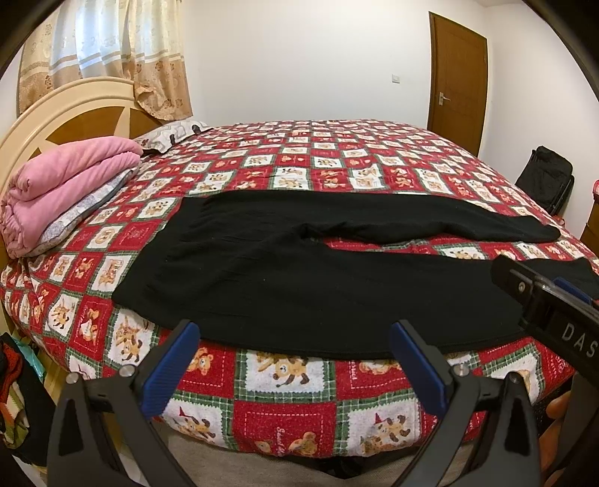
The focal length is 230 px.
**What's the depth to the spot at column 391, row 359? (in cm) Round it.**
Somewhere near 19 cm.

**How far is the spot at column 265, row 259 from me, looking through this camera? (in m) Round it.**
0.28 m.

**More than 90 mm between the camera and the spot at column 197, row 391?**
yes

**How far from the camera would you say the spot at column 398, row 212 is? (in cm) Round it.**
About 36 cm.

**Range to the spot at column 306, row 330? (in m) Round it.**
Depth: 0.22 m.

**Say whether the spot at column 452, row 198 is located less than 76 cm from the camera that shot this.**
yes

